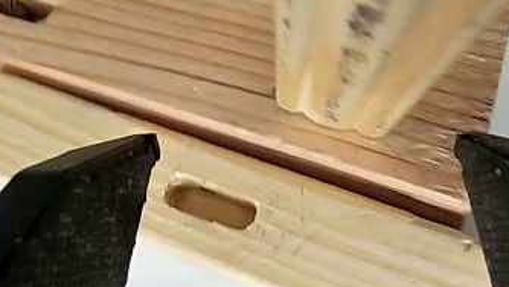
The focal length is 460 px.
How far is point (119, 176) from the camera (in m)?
0.084
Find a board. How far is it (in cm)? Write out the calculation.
Location: (403, 277)
Edges: (230, 275), (276, 167)
Span in the image = sqrt((276 - 230)^2 + (275 - 167)^2) = 117 px
Real span: about 3.5 cm
Depth = focal length * real span / span in the image = 460 * 3.5 / 117 = 13.8 cm
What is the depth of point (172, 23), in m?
0.173
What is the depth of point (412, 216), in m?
0.139
